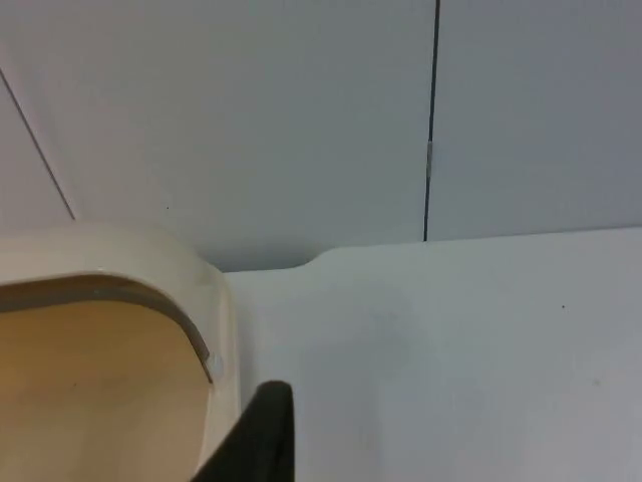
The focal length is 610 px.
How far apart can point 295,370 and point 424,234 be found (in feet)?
0.753

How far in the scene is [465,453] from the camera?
1.753 ft

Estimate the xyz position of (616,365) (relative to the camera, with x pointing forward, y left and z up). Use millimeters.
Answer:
(585, -281, -101)

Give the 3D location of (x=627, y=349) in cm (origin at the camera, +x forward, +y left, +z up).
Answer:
(59.6, -29.7, -8.8)

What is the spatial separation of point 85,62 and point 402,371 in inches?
16.11

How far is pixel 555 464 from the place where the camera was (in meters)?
0.521

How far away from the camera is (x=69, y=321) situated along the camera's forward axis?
0.556 meters

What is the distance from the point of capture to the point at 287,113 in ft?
1.940

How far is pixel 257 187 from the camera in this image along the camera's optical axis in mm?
661

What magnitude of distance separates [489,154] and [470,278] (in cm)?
13.8

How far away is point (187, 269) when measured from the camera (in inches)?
17.08

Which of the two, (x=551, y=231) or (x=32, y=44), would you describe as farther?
(x=551, y=231)

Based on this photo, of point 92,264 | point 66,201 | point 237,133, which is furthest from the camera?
point 66,201

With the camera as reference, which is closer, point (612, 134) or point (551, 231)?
point (612, 134)

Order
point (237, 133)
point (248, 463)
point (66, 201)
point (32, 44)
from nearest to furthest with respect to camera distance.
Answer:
point (248, 463)
point (32, 44)
point (237, 133)
point (66, 201)

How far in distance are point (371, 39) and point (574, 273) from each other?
1.110ft

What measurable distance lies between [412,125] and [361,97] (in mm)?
61

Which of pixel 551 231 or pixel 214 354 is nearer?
pixel 214 354

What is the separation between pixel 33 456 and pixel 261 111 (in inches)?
15.12

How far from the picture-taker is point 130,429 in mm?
577

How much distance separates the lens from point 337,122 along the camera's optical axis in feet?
1.965

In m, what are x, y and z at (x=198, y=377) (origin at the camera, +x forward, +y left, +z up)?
(0.429, 0.085, -0.083)

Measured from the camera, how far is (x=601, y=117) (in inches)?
23.75
